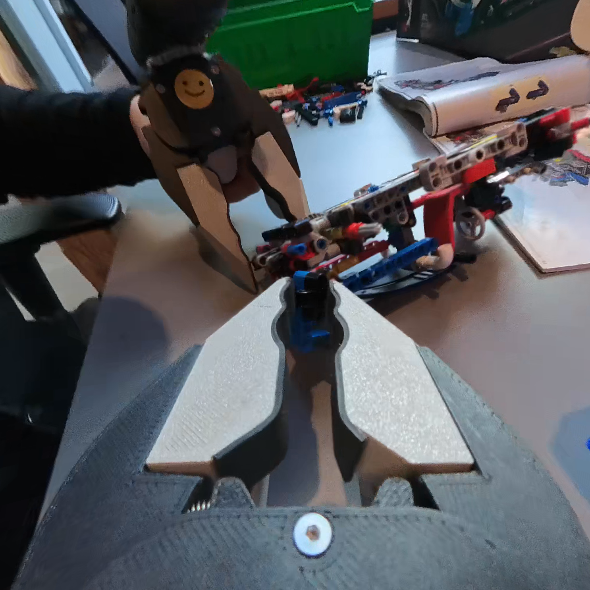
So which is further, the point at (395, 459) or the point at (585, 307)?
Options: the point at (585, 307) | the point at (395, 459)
the point at (585, 307)
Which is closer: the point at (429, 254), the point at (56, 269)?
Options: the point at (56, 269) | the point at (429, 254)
the point at (429, 254)
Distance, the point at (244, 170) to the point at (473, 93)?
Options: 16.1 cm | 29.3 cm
29.3 cm
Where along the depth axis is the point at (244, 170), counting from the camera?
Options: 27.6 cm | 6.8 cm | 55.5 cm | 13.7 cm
27.6 cm
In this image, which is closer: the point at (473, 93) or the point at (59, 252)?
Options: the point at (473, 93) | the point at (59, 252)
the point at (473, 93)
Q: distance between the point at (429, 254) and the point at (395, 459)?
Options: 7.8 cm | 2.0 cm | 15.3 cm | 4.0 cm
15.3 cm
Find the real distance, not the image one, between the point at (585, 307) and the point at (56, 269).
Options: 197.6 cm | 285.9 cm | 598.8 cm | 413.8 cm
197.6 cm
